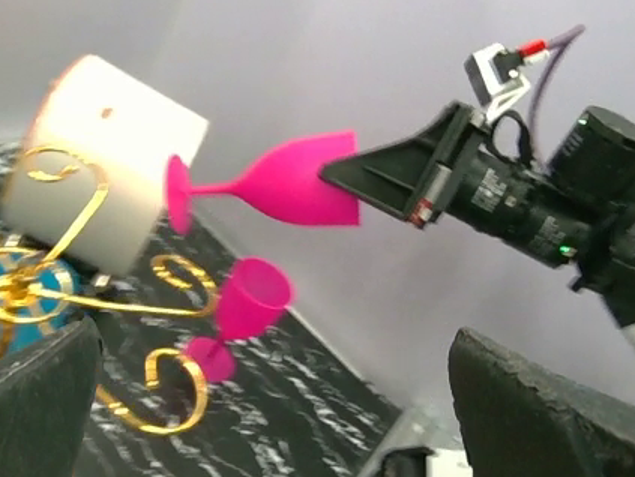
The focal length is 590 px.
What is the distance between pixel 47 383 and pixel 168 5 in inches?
39.10

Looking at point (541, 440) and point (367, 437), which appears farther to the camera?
point (367, 437)

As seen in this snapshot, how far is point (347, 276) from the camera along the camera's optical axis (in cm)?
96.9

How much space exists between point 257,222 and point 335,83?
0.922ft

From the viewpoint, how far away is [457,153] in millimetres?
453

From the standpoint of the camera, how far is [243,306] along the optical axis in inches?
27.23

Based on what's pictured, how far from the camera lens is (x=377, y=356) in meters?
0.982

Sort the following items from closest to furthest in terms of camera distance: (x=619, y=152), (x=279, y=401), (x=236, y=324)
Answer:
1. (x=619, y=152)
2. (x=236, y=324)
3. (x=279, y=401)

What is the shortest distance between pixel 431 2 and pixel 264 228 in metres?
0.448

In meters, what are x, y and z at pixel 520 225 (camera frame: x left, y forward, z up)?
(-0.153, 0.458, 0.009)

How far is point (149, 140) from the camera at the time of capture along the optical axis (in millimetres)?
667

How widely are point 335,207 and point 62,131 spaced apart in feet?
1.098

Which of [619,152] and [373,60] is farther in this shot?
[373,60]

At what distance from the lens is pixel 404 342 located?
95.1 centimetres

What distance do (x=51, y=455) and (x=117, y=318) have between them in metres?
0.683

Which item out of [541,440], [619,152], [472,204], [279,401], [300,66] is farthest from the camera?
[300,66]

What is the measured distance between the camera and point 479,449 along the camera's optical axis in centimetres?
12.5

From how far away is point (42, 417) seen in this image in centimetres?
10.9

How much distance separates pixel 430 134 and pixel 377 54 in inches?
16.69

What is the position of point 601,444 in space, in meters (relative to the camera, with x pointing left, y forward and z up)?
(-0.037, 0.079, -0.027)

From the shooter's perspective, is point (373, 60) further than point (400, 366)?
No

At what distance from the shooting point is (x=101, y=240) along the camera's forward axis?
0.691 meters

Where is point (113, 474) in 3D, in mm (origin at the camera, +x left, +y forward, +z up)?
(218, 605, -253)
